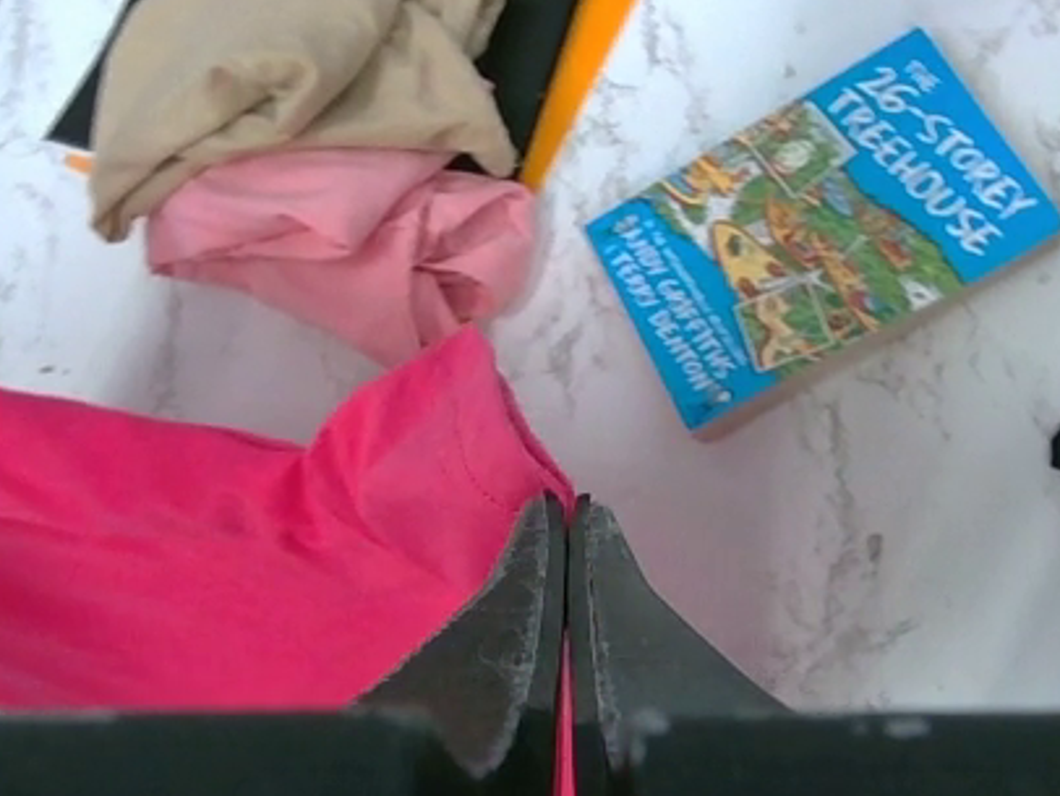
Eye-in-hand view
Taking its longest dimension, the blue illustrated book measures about 19 centimeters.
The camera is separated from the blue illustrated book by 50 centimeters.
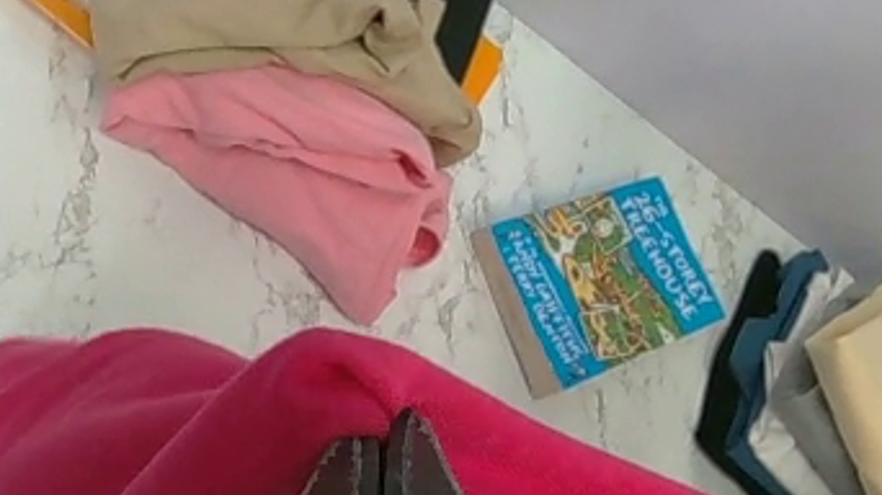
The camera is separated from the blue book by 77 centimeters.
